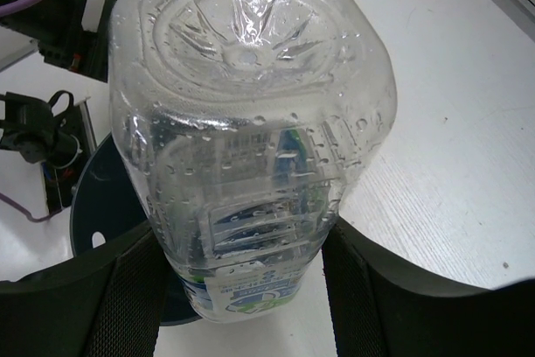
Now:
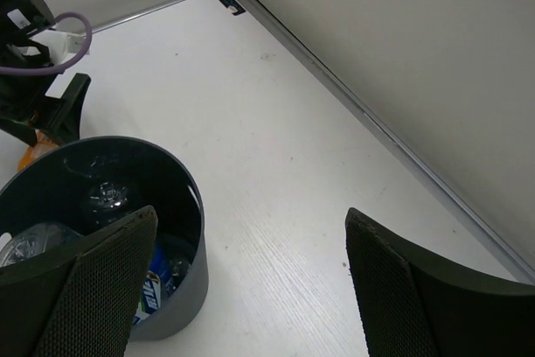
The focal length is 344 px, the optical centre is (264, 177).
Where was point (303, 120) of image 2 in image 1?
[468, 66]
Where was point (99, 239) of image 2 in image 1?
on the gripper
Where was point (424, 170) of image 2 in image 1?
out of view
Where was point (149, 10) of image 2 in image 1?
out of view
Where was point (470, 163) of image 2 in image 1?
out of view
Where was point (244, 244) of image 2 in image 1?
[374, 222]
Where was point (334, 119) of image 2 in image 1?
[516, 64]
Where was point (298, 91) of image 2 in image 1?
[465, 24]
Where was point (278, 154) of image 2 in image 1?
[427, 112]
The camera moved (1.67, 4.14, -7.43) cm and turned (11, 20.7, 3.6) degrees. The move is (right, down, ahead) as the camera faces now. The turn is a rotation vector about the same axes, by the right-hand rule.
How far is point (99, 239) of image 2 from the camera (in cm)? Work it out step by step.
In image 1: it moves with the camera, so can't triangulate
Depth: about 10.6 cm
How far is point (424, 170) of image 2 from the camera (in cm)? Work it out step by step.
In image 1: out of view, so can't triangulate
Depth: about 63.7 cm
